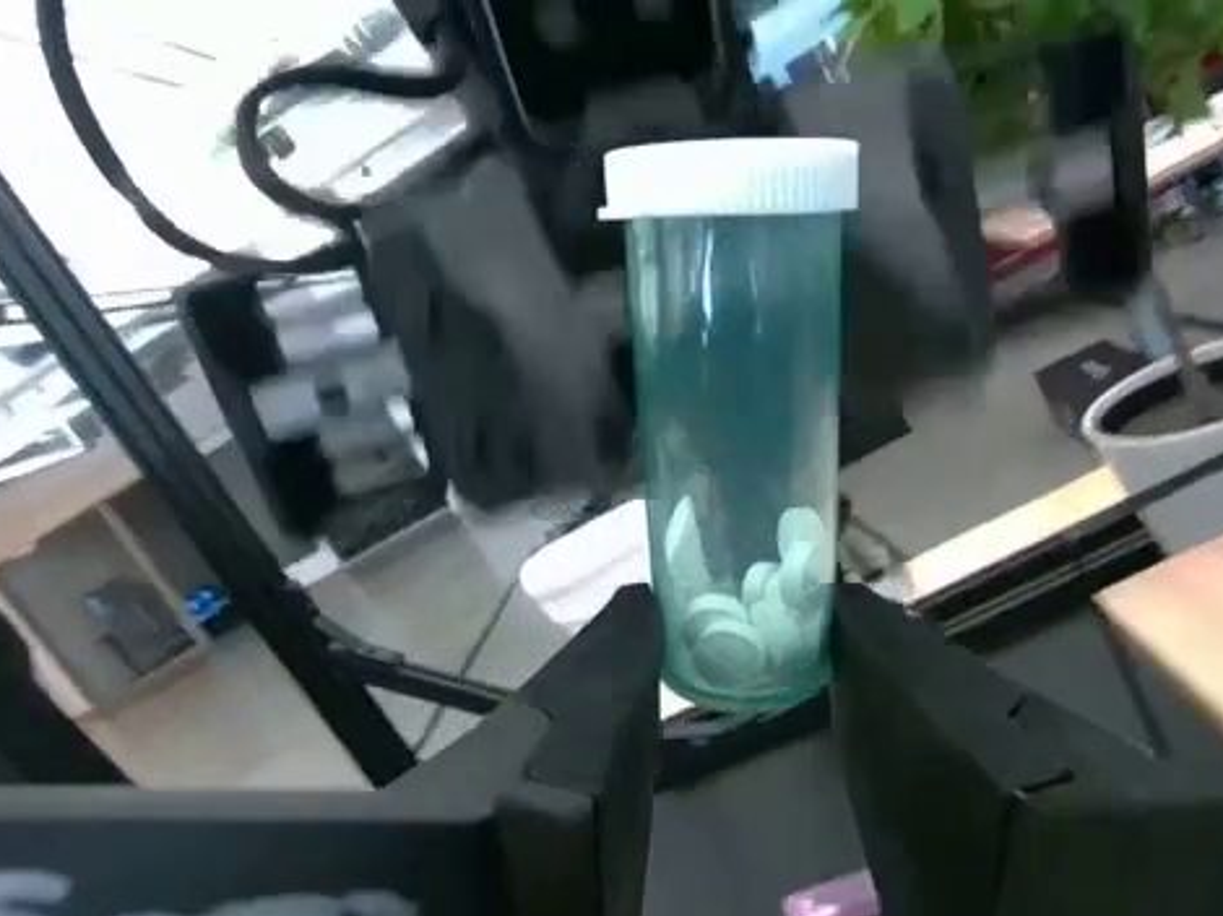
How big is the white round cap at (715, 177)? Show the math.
Real span ≈ 2.6 cm
Edges: (603, 181), (856, 173)
Span in the image = √((856 - 603)² + (181 - 173)²) = 253 px
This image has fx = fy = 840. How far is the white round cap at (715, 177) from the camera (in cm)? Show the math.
Depth = focal length · real span / span in the image = 840 · 2.6 / 253 = 8.6 cm
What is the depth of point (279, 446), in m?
0.164
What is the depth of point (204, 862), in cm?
3.5
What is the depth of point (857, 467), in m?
3.776
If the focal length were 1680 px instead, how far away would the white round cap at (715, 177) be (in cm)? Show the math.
Depth = focal length · real span / span in the image = 1680 · 2.6 / 253 = 17.3 cm
